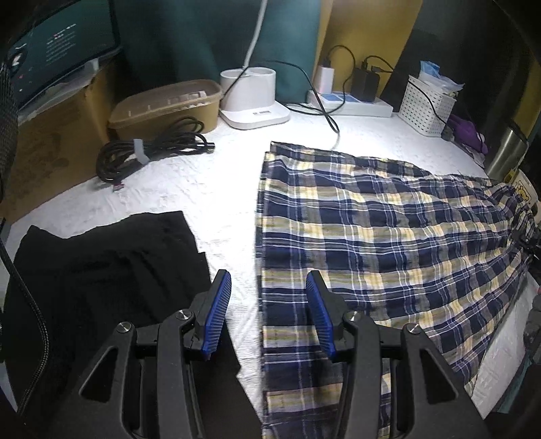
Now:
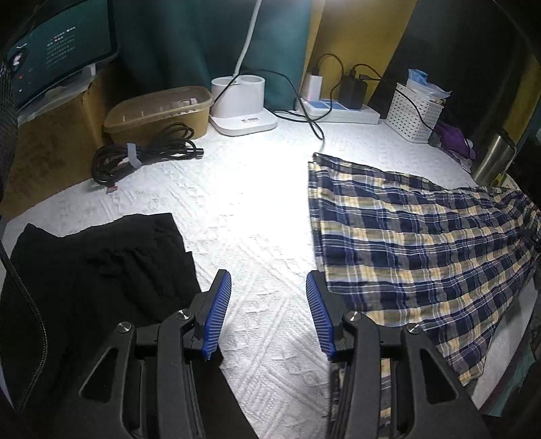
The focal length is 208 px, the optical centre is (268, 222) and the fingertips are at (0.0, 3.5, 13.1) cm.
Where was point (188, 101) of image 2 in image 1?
[196, 94]
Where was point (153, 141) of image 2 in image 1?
[161, 136]
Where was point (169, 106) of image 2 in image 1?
[177, 99]
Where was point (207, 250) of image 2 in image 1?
[222, 250]
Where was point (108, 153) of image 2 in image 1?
[113, 149]
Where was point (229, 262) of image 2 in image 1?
[243, 263]
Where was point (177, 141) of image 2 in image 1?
[187, 136]
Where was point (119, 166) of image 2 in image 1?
[126, 163]
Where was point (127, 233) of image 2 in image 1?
[134, 233]
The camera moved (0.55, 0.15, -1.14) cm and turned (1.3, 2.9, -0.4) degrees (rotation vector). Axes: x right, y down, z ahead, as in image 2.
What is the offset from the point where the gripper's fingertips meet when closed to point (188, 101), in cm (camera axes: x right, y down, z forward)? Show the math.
Match in image 1: (196, 94)
Lens distortion: too large to triangulate
Depth by eye: about 23.7 cm
Right of the camera: about -11.2 cm
Down from the camera: about -16.8 cm
Offset = (right, down, depth) - fingertips = (-11.2, -16.8, 23.7) - (0.0, 3.5, 13.1) = (-11.2, -20.3, 10.6) cm
Between the fingers? no
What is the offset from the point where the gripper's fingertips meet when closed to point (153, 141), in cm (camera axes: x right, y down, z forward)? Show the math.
Match in image 1: (161, 136)
Lens distortion: too large to triangulate
Depth by eye: about 22.2 cm
Right of the camera: about -14.7 cm
Down from the camera: about -10.4 cm
Offset = (right, down, depth) - fingertips = (-14.7, -10.4, 22.2) - (0.0, 3.5, 13.1) = (-14.7, -13.9, 9.1) cm
Between the fingers? no
